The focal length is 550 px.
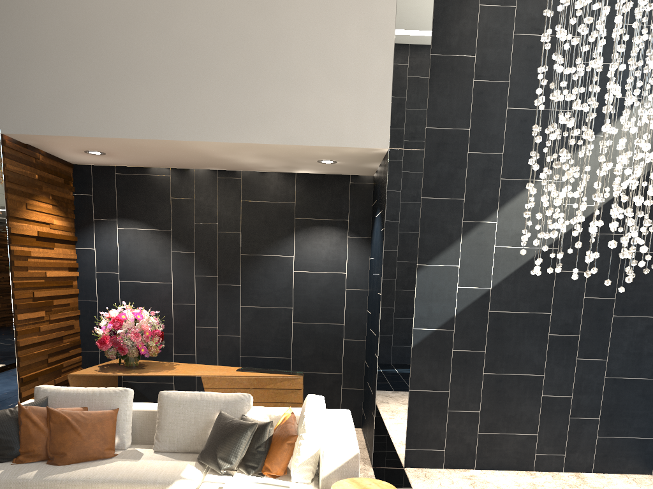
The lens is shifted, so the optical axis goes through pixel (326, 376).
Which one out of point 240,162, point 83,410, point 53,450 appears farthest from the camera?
point 240,162

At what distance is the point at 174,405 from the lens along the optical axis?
4045mm

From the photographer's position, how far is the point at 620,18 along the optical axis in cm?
310

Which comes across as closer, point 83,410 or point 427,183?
point 83,410

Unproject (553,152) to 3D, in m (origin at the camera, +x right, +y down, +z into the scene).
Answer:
(1.90, -1.88, 4.61)

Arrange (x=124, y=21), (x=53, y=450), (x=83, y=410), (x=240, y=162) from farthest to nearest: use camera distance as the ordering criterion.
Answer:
1. (x=240, y=162)
2. (x=124, y=21)
3. (x=83, y=410)
4. (x=53, y=450)

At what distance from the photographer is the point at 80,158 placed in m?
5.50

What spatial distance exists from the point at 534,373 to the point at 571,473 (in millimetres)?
1024

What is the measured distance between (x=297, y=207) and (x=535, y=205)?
2450 mm

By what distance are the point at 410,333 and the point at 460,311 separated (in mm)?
473

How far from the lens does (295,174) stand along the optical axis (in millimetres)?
5847

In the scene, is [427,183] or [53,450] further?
[427,183]

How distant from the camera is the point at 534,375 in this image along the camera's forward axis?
496 cm

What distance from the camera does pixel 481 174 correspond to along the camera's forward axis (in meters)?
4.63

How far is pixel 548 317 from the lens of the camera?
4864 mm

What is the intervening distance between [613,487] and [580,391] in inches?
34.7

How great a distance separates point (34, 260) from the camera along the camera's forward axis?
5.12 meters

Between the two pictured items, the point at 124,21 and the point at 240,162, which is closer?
the point at 124,21

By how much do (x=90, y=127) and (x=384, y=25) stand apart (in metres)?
2.54

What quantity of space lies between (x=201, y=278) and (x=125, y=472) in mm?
2958

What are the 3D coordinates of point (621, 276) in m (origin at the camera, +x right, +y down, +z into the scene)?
(2.58, -0.87, 4.81)

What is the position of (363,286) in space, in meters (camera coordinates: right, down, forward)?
(0.41, -1.00, 6.07)

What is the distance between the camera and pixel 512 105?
14.9 ft
